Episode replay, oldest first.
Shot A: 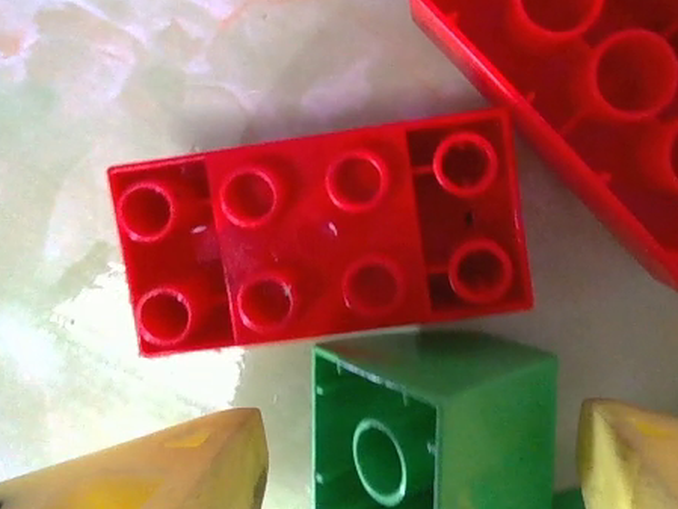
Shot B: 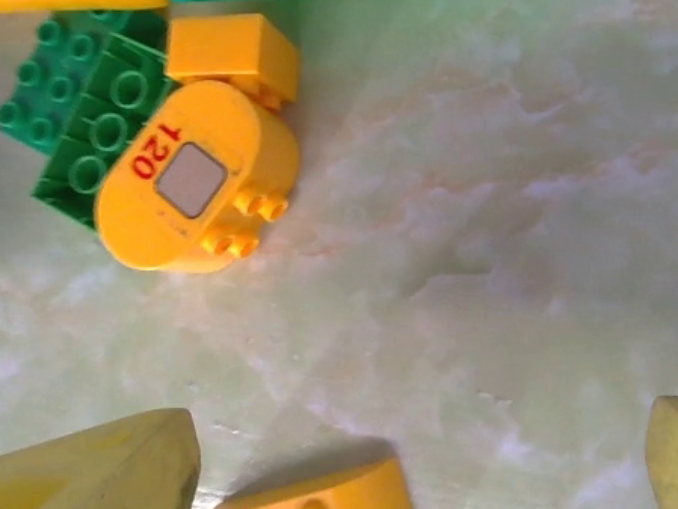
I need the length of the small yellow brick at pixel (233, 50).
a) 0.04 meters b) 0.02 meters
a
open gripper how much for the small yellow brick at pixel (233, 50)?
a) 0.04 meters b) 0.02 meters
b
